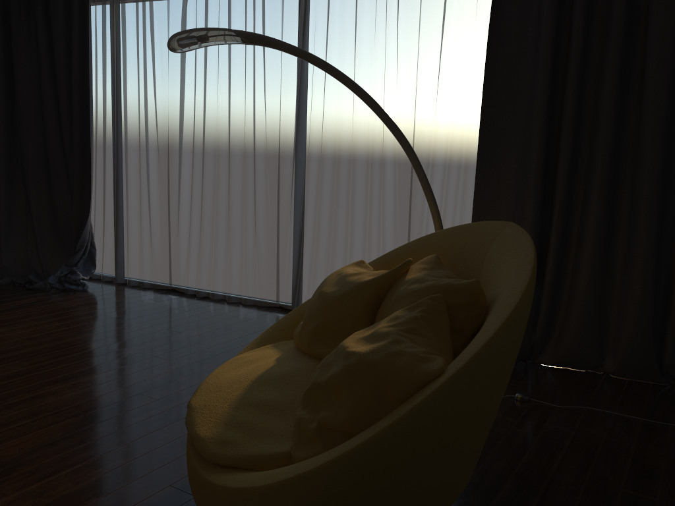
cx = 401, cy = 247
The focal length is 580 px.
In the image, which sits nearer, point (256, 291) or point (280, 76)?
point (280, 76)

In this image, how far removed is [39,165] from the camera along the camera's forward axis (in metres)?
5.24

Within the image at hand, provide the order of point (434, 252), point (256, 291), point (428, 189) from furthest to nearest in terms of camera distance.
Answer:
point (256, 291) → point (428, 189) → point (434, 252)

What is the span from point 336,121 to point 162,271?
6.91 ft

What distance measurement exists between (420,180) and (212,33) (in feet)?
3.87

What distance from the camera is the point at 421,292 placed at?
75.1 inches

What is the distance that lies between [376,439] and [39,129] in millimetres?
5257

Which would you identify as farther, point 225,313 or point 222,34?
point 225,313

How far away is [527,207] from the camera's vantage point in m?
3.36

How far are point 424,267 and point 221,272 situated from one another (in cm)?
303

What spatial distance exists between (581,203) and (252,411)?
2324 mm

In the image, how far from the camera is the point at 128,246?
509cm

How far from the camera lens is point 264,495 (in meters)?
1.37

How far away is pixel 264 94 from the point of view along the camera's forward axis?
4.40 m

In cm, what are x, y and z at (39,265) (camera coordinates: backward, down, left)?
(-525, 16, 327)

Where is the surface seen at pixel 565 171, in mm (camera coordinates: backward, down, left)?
(-3291, -429, -931)

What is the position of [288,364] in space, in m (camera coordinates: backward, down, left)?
(-2.12, 0.43, 0.41)

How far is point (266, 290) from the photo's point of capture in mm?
4623

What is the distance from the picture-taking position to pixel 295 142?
4306 mm

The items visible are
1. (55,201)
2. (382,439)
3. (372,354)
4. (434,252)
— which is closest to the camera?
(382,439)

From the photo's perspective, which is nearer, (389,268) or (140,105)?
(389,268)

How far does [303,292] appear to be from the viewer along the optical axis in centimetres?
450

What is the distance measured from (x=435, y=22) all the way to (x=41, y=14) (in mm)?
3481
